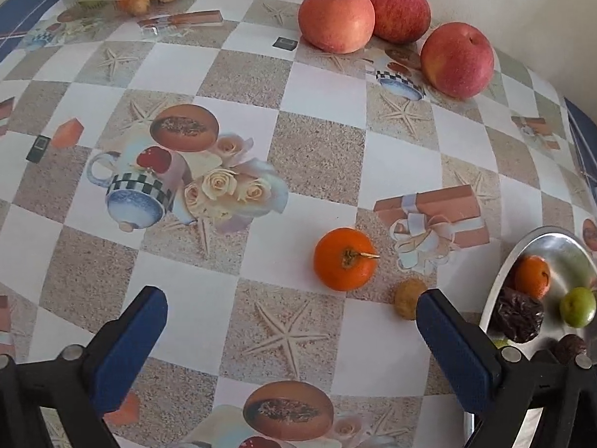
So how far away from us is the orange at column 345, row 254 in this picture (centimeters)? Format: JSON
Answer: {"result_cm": 15.1}
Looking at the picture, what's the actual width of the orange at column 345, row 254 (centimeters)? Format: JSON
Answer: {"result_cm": 3.4}
